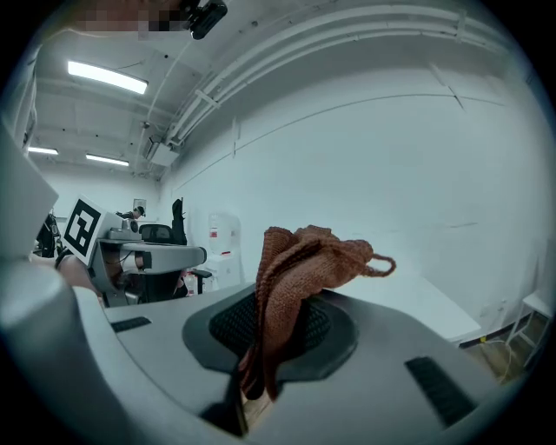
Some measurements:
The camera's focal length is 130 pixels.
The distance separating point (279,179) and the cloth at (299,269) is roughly 4 ft.
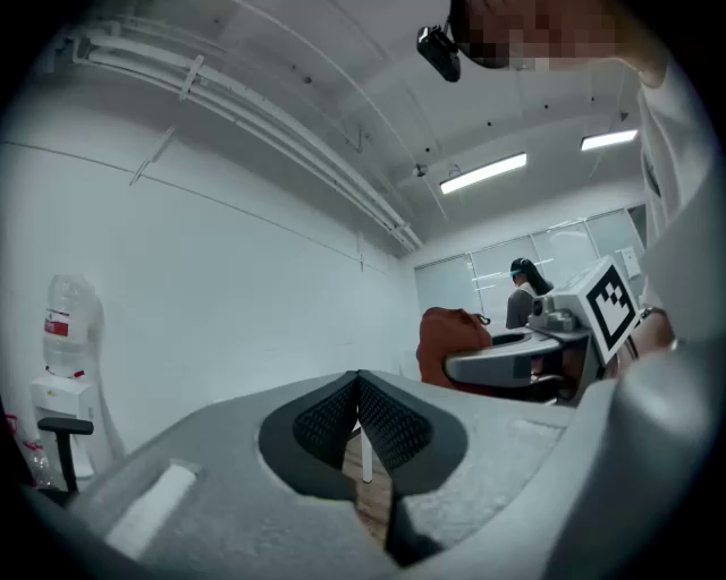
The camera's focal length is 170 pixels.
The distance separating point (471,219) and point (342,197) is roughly 8 ft.
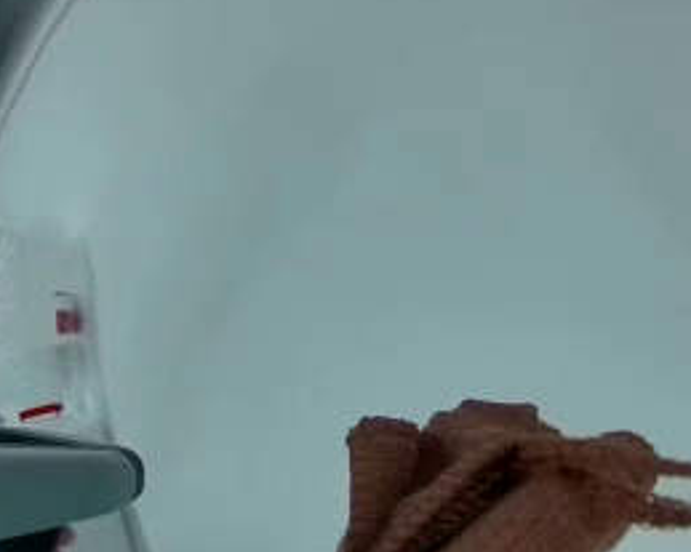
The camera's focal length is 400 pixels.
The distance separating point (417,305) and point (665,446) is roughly 1 ft.
